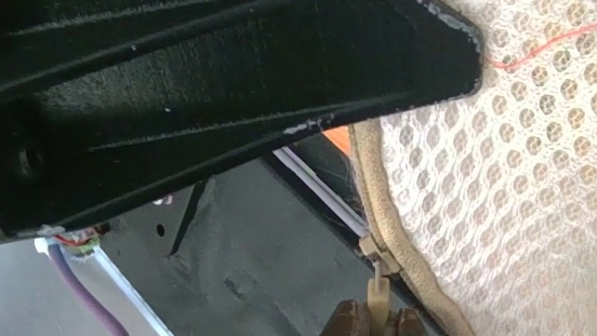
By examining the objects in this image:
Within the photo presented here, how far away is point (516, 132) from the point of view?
4.46 inches

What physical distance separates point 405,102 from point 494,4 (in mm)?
21

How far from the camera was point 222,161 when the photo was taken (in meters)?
0.118

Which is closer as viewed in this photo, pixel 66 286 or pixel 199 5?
pixel 199 5

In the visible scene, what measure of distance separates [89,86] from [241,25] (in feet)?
0.087

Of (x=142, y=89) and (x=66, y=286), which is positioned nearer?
(x=142, y=89)

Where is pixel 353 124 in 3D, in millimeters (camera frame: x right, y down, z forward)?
(10, -8, 129)

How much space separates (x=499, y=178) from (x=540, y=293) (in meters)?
0.023

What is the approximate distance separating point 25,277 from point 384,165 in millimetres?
392

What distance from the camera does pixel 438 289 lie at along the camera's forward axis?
0.134 meters

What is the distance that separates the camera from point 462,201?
12.2 cm

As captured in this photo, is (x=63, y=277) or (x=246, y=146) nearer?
(x=246, y=146)

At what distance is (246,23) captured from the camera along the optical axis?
10.7cm

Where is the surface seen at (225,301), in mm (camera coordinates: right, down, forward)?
(-33, 63, 329)

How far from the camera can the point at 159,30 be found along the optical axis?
102 millimetres

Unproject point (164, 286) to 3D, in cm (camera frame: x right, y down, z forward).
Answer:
(-6.6, 6.1, 36.0)

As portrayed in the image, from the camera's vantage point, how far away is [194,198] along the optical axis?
0.329 m

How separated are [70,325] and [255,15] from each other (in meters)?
0.374

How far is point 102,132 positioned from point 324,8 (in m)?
0.042

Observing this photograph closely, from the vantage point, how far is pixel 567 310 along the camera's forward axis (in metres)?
0.119

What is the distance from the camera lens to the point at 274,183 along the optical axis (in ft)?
0.982

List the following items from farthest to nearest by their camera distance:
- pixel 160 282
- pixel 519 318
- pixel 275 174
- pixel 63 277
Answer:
pixel 63 277, pixel 160 282, pixel 275 174, pixel 519 318

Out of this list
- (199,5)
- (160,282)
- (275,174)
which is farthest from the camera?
(160,282)
